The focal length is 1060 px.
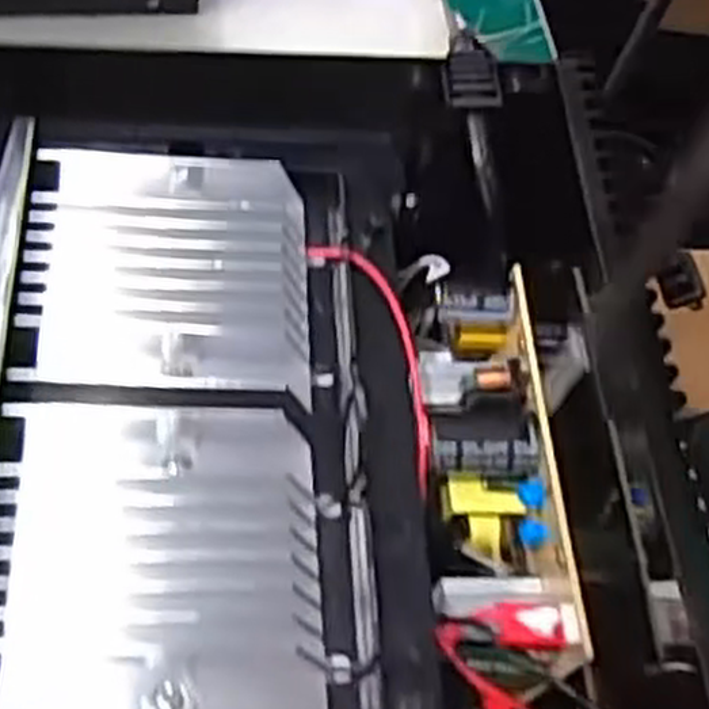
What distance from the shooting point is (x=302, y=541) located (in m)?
0.26

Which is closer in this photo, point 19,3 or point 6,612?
point 6,612

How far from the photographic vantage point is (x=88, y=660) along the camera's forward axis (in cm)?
22.9

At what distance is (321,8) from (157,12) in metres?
0.08

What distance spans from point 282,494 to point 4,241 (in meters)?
0.09

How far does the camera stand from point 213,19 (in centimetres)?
46.2

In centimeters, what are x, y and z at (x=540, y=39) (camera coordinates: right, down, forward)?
(8.6, -14.5, 49.1)

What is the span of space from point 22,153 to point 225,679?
0.446 feet

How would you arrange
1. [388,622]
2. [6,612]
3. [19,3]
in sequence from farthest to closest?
[19,3]
[388,622]
[6,612]

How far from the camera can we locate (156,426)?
0.25m

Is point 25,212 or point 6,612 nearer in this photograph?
point 6,612

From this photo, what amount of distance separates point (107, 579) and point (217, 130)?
135 millimetres

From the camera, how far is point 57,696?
0.728 ft

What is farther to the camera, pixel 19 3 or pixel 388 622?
pixel 19 3

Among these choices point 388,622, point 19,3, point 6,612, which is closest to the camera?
point 6,612

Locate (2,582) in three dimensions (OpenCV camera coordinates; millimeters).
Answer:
(-74, 48, 227)

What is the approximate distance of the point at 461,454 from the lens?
11.04 inches

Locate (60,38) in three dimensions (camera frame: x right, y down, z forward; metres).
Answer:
(-0.131, -0.140, 0.450)

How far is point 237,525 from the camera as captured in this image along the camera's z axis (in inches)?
10.00

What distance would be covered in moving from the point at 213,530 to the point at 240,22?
0.941 feet

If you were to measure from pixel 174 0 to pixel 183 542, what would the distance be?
0.28m

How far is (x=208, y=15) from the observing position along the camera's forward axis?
1.515ft

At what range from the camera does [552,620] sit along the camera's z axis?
0.862 ft
